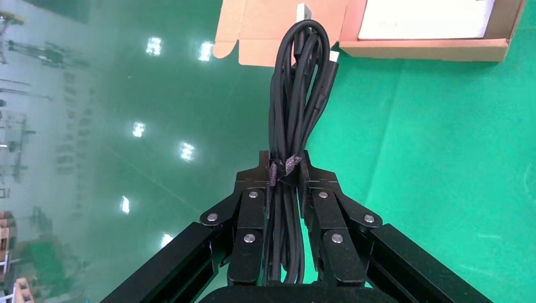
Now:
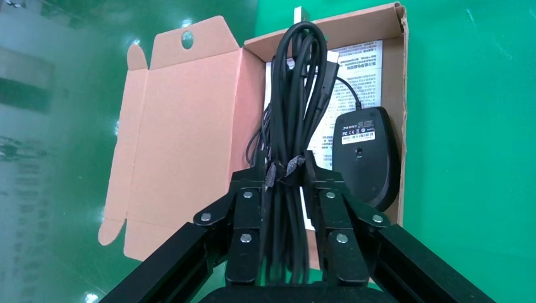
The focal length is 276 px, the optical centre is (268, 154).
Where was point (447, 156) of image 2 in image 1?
out of view
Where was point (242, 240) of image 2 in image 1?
on the gripper
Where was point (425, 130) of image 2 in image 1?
out of view
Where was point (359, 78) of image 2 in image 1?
out of view
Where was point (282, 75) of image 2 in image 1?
moved
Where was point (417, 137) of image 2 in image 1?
out of view
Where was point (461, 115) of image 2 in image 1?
out of view
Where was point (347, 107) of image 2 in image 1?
out of view
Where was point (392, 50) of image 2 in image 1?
out of view
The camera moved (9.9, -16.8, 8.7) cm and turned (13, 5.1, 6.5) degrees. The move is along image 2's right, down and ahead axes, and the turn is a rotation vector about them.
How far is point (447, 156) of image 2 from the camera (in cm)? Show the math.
Same point in image 1: out of view, so can't triangulate
Depth by eye: about 23.2 cm
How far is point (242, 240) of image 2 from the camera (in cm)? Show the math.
Same point in image 1: it moves with the camera, so can't triangulate
Depth by eye: about 9.4 cm
